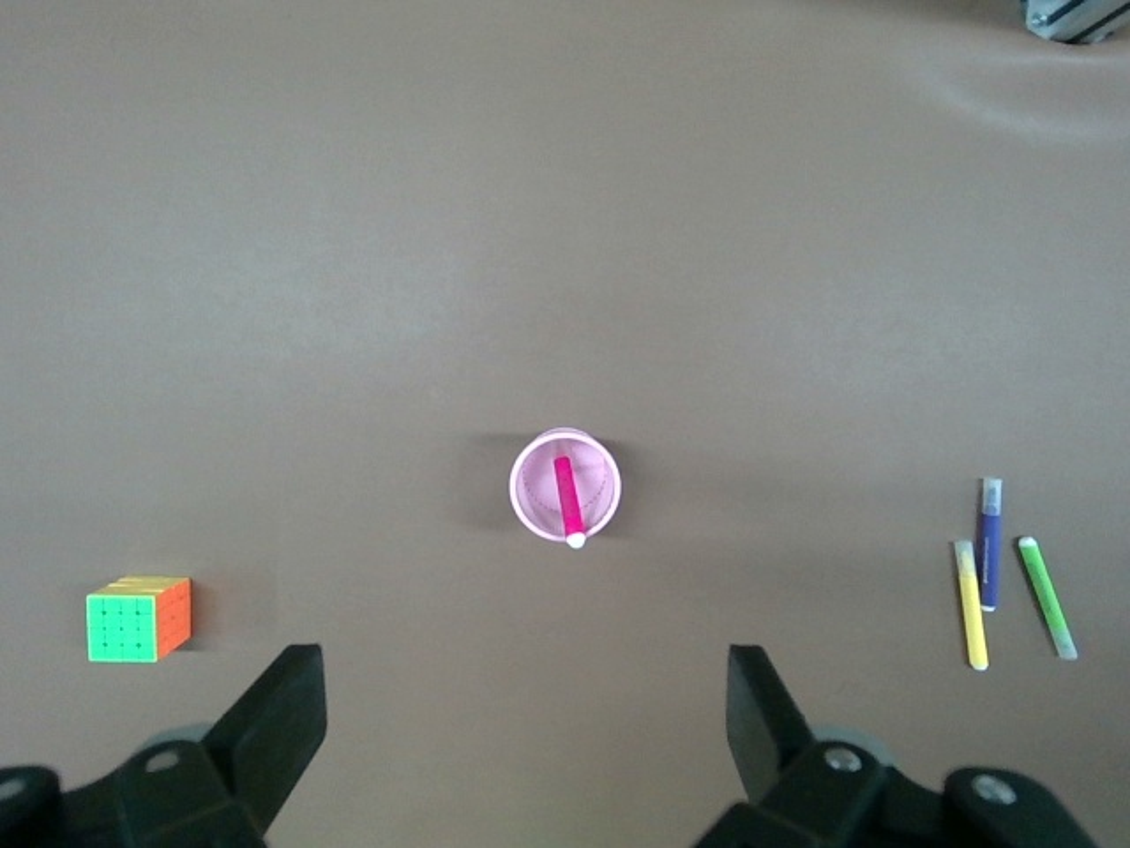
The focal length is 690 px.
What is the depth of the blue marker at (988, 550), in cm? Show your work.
True size ≈ 12.9 cm
Endpoints: (987, 610), (990, 477)
Apparent size = sqrt((990 - 987)^2 + (610 - 477)^2) = 133 px
Depth = focal length * true size / apparent size = 690 * 12.9 / 133 = 66.9 cm
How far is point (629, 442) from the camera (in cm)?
65.5
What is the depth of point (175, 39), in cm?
61.6
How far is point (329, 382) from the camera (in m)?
0.644
